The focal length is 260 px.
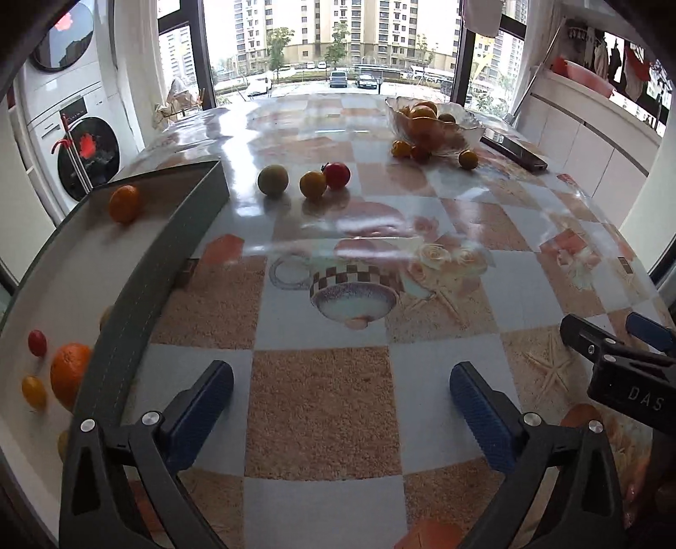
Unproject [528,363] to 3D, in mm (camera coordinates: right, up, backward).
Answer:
(104, -41, -112)

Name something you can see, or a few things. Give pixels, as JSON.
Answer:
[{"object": "orange", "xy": [69, 373]}]

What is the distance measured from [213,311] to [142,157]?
40.2cm

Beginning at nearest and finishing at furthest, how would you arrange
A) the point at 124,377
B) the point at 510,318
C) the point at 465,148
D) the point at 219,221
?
the point at 124,377 < the point at 510,318 < the point at 219,221 < the point at 465,148

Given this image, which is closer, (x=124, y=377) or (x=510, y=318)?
(x=124, y=377)

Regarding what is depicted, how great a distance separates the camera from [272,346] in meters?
0.12

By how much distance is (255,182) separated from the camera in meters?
0.22

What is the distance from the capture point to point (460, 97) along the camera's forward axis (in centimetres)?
132.0

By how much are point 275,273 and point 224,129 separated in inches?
13.67

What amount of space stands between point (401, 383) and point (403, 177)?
18.5cm

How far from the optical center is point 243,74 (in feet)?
6.44

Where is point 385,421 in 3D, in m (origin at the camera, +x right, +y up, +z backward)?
(0.019, -0.057, -0.100)

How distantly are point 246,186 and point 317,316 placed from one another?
151mm

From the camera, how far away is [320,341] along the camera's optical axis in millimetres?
123

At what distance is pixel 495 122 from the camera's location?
40.9cm

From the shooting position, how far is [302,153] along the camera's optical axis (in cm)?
25.2

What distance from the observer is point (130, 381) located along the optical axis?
10.2 cm
